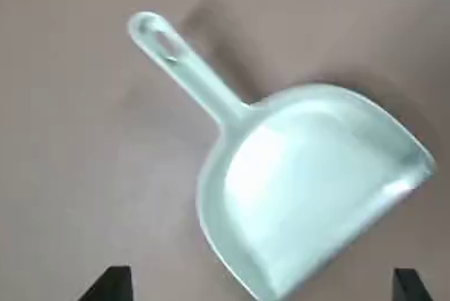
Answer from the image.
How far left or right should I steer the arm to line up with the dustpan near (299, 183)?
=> right: 0.015 m
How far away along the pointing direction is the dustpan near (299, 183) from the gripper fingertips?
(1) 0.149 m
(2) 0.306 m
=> 2
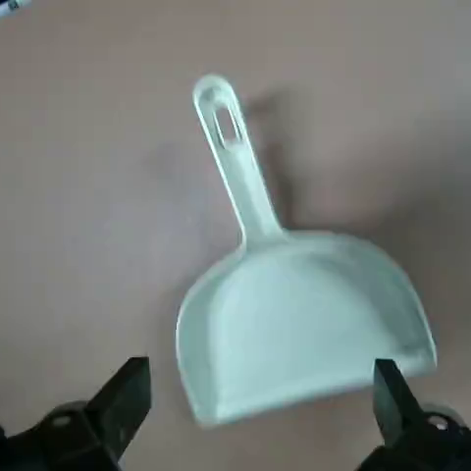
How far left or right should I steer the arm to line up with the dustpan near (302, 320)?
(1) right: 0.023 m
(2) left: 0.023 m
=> 1
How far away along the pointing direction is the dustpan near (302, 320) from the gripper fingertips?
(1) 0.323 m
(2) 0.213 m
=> 2
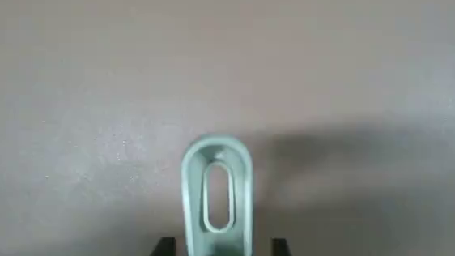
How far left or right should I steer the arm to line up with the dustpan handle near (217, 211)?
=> left: 0.010 m
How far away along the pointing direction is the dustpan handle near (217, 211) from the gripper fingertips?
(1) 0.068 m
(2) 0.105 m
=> 1
